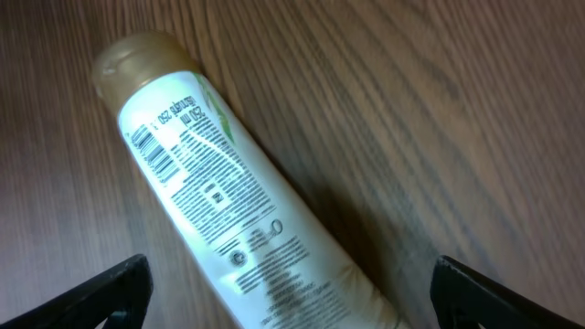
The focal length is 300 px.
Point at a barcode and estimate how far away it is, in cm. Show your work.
Location: (159, 160)
Endpoints: (137, 131), (171, 176)
Apparent span = sqrt((171 - 137)**2 + (176 - 131)**2) = 56 px
Physical span ~ 2.5 cm
Distance = focal length * physical span / apparent span = 300 * 2.5 / 56 = 13.4 cm
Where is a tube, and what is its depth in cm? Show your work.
Location: (289, 282)
Endpoints: (187, 245), (277, 172)
Apparent span = sqrt((277 - 187)**2 + (245 - 172)**2) = 116 px
Physical span ~ 5.0 cm
Distance = focal length * physical span / apparent span = 300 * 5.0 / 116 = 12.9 cm
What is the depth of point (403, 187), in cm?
15.8
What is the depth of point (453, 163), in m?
0.157
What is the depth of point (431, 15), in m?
0.170
